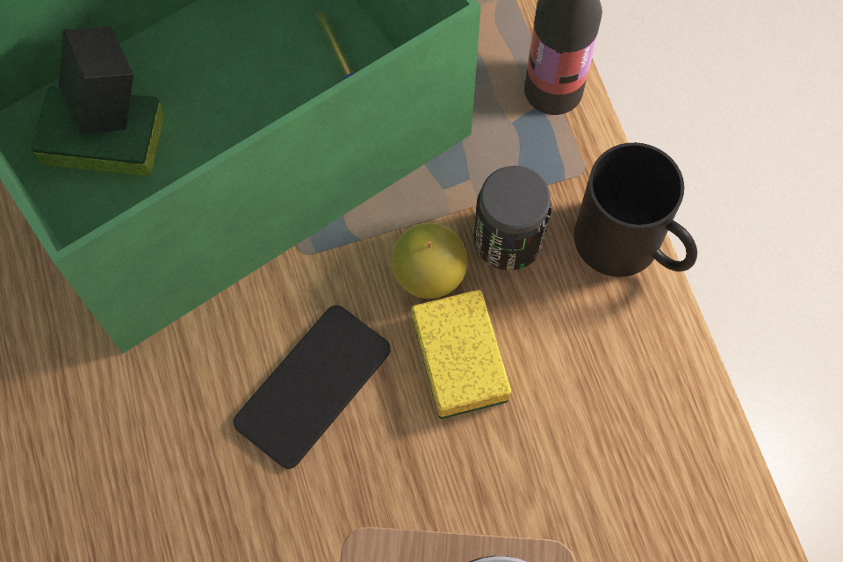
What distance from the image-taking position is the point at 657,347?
1100 mm

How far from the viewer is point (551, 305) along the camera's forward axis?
111.6cm

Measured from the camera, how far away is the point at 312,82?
3.940ft

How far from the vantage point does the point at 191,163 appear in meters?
1.167

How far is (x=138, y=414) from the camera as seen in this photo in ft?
3.535

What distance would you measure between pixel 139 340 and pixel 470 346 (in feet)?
1.008

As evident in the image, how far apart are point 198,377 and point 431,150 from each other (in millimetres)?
312

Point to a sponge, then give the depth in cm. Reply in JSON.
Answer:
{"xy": [99, 147], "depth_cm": 113.7}

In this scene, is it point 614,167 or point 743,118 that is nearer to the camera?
point 614,167

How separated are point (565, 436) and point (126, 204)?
1.566 feet

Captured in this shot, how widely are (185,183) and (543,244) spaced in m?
0.361

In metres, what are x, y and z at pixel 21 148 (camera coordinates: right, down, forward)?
(-0.397, -0.131, 1.174)

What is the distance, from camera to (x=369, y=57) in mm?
1212

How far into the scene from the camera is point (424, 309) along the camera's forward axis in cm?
108.1

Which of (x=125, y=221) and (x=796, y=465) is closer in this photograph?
(x=125, y=221)

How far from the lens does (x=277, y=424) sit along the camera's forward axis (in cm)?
106.5

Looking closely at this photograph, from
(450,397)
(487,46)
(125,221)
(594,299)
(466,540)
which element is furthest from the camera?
(487,46)

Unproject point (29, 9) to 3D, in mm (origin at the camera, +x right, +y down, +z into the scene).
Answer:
(-364, -253, 1098)
